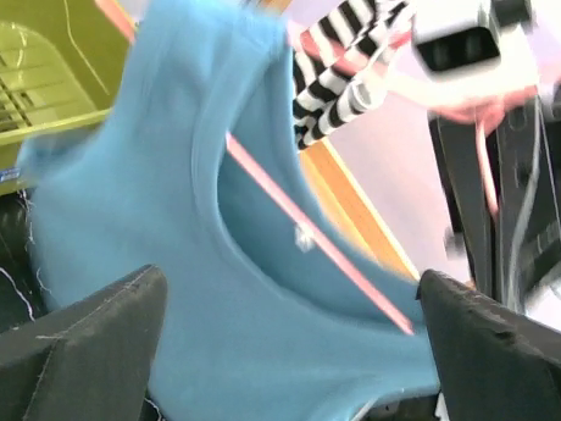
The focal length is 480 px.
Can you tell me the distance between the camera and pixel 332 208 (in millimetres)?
886

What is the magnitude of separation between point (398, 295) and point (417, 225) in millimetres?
632

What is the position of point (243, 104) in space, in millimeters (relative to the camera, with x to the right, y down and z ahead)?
(-20, -58, 264)

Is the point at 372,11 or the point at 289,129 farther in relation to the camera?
the point at 372,11

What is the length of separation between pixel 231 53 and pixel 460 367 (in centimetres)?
19.7

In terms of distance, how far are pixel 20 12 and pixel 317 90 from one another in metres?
0.42

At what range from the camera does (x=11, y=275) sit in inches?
20.92

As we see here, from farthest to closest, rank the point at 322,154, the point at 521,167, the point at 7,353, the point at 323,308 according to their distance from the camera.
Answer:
the point at 322,154 → the point at 323,308 → the point at 521,167 → the point at 7,353

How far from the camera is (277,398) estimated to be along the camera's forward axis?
0.36 meters

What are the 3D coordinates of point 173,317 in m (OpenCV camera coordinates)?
(-0.081, 0.082, 0.366)

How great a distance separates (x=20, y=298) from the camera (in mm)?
525

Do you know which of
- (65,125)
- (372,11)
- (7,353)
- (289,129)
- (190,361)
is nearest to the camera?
(7,353)

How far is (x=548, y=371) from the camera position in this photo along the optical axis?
0.08 m

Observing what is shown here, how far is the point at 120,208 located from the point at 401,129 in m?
0.64

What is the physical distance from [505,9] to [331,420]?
280 millimetres

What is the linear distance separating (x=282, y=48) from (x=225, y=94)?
1.59 inches

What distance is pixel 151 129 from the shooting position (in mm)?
292

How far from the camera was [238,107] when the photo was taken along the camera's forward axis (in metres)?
0.26

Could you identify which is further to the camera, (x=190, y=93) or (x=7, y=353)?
(x=190, y=93)

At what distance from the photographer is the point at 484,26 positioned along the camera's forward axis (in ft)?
0.80

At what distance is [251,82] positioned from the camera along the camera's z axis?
255 mm

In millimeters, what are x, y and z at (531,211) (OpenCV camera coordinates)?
(132, 1, 244)

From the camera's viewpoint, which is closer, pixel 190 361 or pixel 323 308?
pixel 323 308
